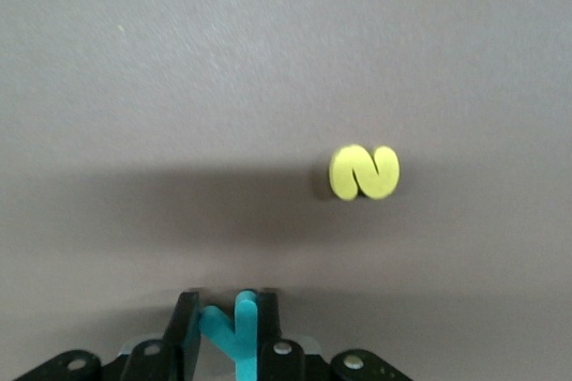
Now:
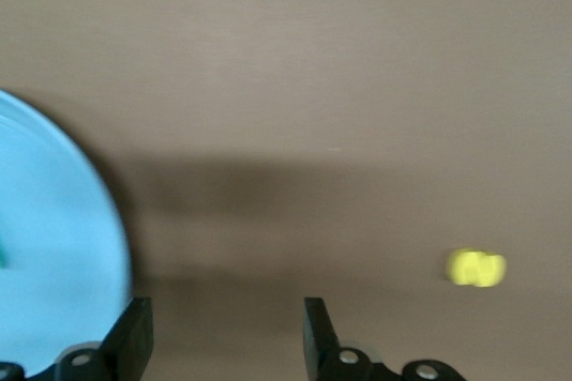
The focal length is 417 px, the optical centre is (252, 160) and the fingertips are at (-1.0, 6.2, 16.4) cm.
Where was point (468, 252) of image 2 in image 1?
[347, 147]
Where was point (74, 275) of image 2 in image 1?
out of view
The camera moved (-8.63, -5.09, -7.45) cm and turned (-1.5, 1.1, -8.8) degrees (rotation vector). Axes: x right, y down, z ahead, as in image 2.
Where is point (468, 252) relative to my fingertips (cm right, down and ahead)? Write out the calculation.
In image 1: (347, 147)
Lens distortion: small
Without the rotation = (347, 147) rotated by (1.5, -1.1, 8.8) degrees = (340, 150)
Parallax in x = 340 − 468 = -128 px
Pixels from centre = 340 − 252 = 88 px
Depth = (focal length × move right − pixels from centre × move ahead) ÷ parallax = (417 × (-8.63) − 88 × (-7.45)) ÷ (-128) = (-3598.71 − (-655.6)) ÷ (-128) = -2943.11 ÷ (-128) = 23.0 cm
Right of the camera = (x − centre x) × depth ÷ focal length = (468 − 252) × 23.0 ÷ 417 = 11.9 cm
Down from the camera = (y − centre y) × depth ÷ focal length = (252 − 160) × 23.0 ÷ 417 = 5.1 cm
From the fingertips = (right, down, depth) − fingertips = (11.9, 5.1, 23.0) − (-1.0, 6.2, 16.4) = (12.9, -1.1, 6.6) cm
If I closed now, would that point be between the fingertips? no
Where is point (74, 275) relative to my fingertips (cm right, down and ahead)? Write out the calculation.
In image 1: out of view, so can't triangulate
Estimated depth ≈ 22.0 cm
Right of the camera = (x − centre x) × depth ÷ focal length = (74 − 252) × 22.0 ÷ 417 = -9.4 cm
Down from the camera = (y − centre y) × depth ÷ focal length = (275 − 160) × 22.0 ÷ 417 = 6.1 cm
From the fingertips = (right, down, depth) − fingertips = (-9.4, 6.1, 22.0) − (-1.0, 6.2, 16.4) = (-8.4, -0.1, 5.6) cm
If I closed now, would that point be between the fingertips? no
